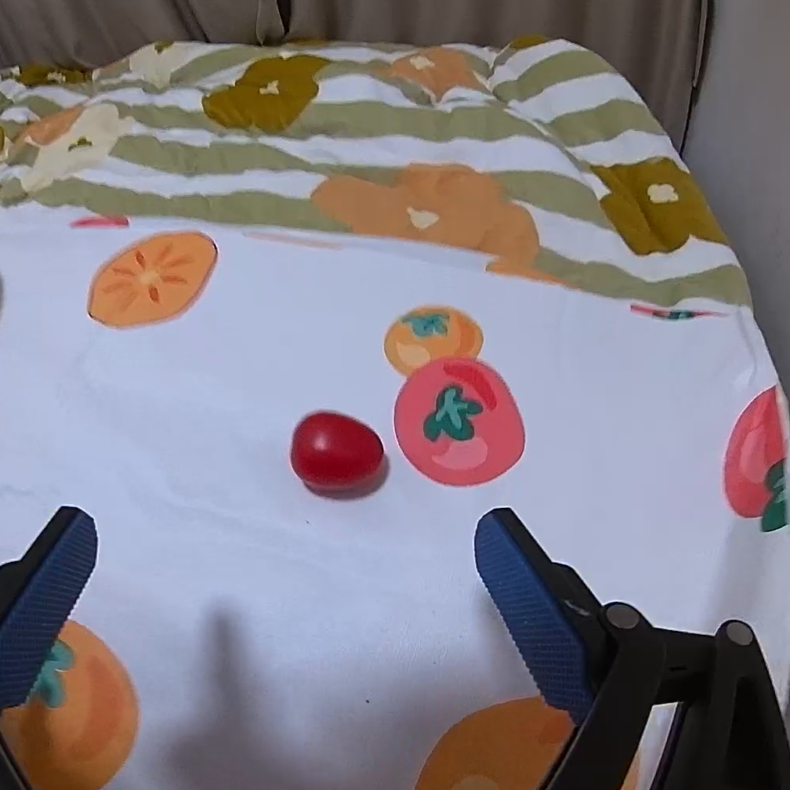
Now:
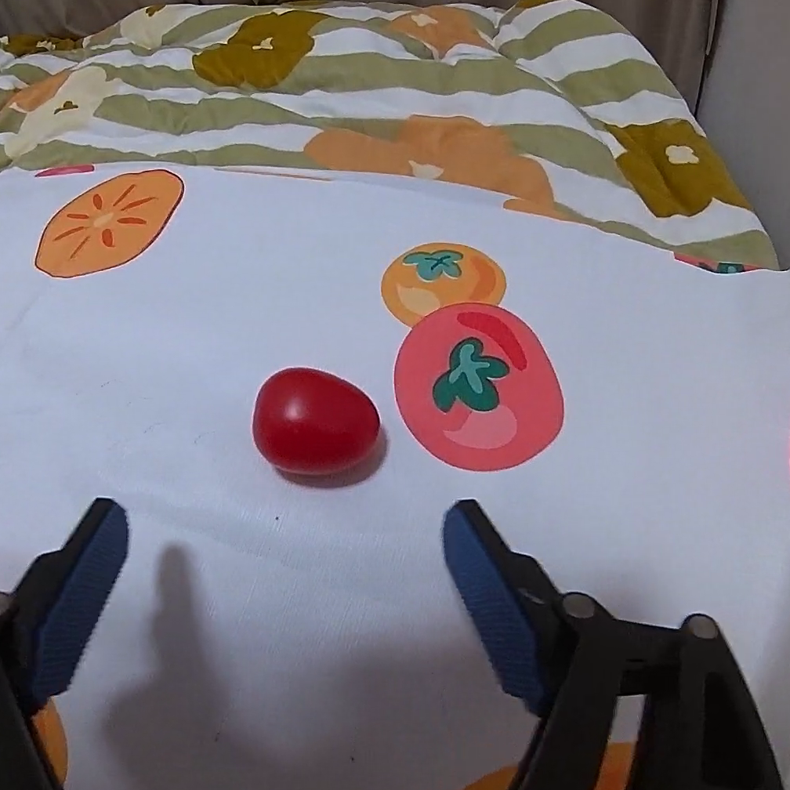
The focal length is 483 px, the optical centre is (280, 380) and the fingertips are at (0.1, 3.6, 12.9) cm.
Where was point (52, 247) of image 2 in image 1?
[103, 298]
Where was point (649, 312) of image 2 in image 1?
[602, 359]
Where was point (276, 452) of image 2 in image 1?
[307, 473]
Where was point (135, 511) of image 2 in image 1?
[195, 524]
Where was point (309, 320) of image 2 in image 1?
[327, 370]
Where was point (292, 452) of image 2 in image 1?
[319, 473]
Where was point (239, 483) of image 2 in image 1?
[278, 498]
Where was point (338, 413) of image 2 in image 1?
[354, 444]
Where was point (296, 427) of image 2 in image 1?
[323, 454]
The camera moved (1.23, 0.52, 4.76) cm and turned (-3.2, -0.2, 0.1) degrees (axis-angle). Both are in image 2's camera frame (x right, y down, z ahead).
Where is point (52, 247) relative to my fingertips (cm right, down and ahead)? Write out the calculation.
Same point in image 1: (103, 298)
Lens distortion: too large to triangulate
Estimated depth: about 22.7 cm
Right of the camera: about -12.0 cm
Down from the camera: about -7.0 cm
From the fingertips = (right, down, depth) - fingertips = (-12.0, -7.0, 22.7) - (0.1, 3.6, 12.9) = (-12.1, -10.6, 9.8) cm
If I closed now, would that point be between the fingertips? no
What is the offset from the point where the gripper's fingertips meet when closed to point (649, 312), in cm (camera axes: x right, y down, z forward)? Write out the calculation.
Same point in image 1: (602, 359)
Lens distortion: too large to triangulate
Estimated depth: about 14.9 cm
Right of the camera: about 14.6 cm
Down from the camera: about -2.7 cm
From the fingertips = (right, down, depth) - fingertips = (14.6, -2.7, 14.9) - (0.1, 3.6, 12.9) = (14.5, -6.3, 2.0) cm
If I closed now, would that point be between the fingertips? no
